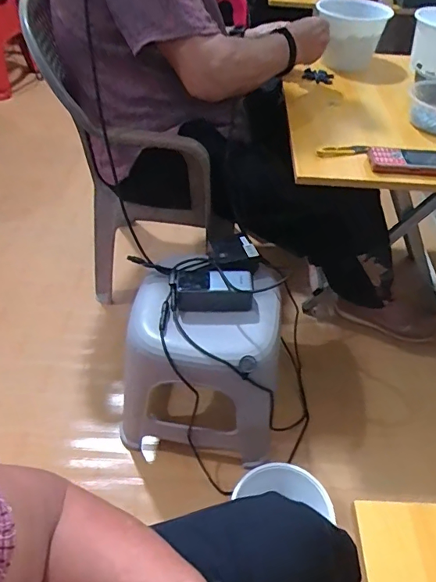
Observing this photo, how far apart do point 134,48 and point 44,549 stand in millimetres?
733

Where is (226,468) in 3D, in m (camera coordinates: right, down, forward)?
(0.017, 0.339, 0.883)

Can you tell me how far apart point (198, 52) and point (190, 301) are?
1.379ft

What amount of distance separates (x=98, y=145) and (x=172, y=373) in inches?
16.54

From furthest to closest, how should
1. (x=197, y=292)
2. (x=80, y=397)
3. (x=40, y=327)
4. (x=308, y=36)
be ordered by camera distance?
(x=40, y=327) > (x=80, y=397) > (x=308, y=36) > (x=197, y=292)

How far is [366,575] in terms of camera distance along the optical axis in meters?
0.36

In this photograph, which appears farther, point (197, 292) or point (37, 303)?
point (37, 303)

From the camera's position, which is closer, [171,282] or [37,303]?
[171,282]

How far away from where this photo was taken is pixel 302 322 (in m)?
1.10

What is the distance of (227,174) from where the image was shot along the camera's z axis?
915 mm

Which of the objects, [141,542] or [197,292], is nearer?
[141,542]

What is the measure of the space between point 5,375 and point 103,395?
207 mm

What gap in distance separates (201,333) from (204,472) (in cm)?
31.2

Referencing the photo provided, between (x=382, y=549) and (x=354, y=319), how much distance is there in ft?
2.68

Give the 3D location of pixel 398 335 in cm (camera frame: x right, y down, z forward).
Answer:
(43.4, 10.8, 111.2)

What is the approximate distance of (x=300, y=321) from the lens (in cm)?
109.4

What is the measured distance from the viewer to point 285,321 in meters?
1.09

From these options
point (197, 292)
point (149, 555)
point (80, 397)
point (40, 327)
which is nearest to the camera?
point (149, 555)

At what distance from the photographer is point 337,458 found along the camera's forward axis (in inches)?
35.28

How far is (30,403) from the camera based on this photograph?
3.129 feet

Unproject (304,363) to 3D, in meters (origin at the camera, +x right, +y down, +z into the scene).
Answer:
(0.197, 0.165, 1.050)

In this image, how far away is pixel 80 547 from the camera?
293 millimetres

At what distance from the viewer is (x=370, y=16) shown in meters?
0.94
